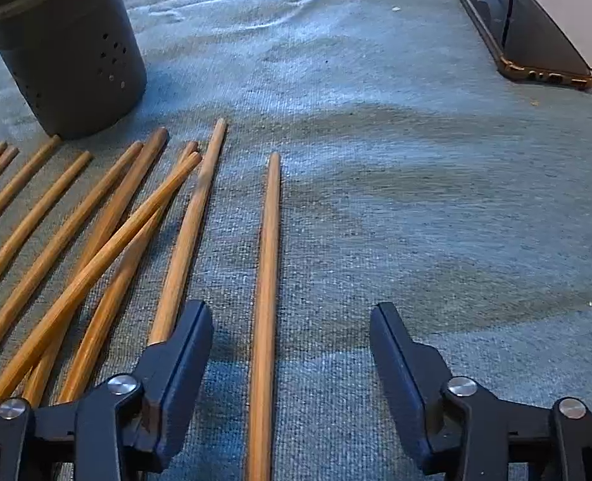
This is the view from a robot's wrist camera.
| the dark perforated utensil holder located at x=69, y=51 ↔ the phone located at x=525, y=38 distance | 286 millimeters |
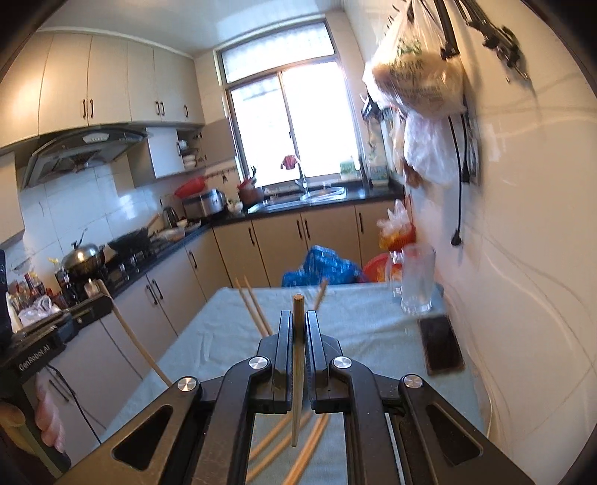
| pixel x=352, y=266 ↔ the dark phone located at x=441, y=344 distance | 543 millimeters |
